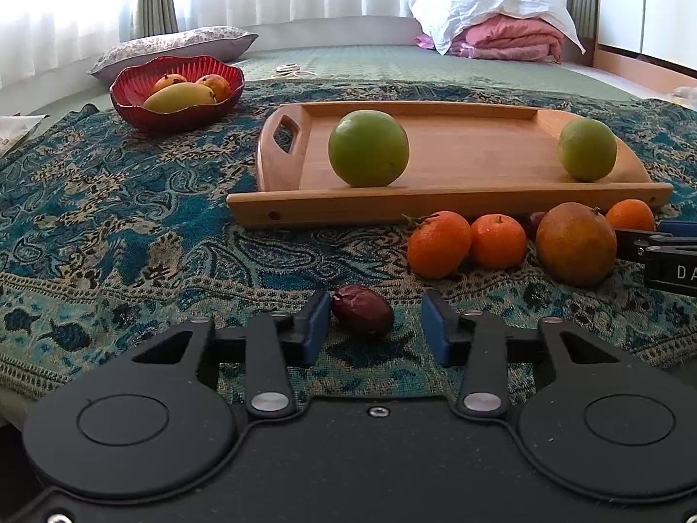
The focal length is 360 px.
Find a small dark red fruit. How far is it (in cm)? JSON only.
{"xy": [362, 310], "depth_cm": 14.9}
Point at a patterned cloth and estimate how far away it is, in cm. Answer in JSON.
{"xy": [138, 219], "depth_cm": 23.2}
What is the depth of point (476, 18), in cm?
127.7
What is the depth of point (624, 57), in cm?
129.2
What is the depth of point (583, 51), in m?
1.328
